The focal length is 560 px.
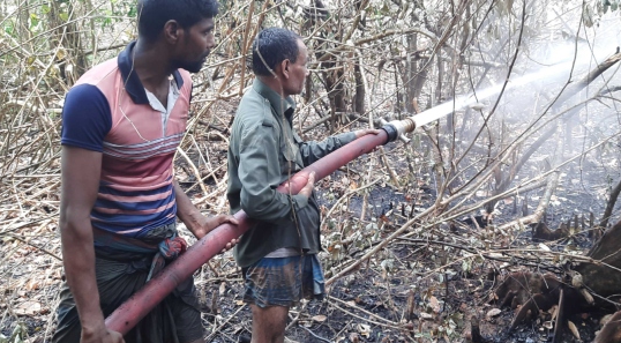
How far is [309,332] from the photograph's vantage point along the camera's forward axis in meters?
3.85

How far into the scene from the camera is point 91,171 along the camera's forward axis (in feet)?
5.98

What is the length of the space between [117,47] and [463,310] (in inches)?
160

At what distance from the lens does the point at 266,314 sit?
2533mm

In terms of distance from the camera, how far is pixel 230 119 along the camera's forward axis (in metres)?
6.41

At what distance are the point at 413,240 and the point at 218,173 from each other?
94.5 inches

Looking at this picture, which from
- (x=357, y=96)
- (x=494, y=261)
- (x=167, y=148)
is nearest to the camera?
(x=167, y=148)

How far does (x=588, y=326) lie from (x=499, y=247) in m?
0.78

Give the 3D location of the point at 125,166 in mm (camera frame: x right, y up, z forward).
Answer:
(-652, 17, 2010)

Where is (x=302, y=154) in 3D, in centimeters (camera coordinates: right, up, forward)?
(-4, 9, 286)

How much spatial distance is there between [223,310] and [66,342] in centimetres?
205

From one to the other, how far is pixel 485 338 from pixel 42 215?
10.9 ft

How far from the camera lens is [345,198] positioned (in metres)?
4.45

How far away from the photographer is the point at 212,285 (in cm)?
439

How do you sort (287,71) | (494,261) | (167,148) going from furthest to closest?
(494,261), (287,71), (167,148)

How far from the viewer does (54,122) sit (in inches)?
176

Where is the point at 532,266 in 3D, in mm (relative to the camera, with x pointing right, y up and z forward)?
(1653, -704, 4055)

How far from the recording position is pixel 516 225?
4841mm

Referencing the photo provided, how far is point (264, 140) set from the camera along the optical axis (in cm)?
237

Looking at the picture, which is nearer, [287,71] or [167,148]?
[167,148]

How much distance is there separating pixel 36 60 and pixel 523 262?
3854mm

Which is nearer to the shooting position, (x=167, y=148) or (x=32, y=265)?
(x=167, y=148)

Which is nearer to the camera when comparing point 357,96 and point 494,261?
point 494,261
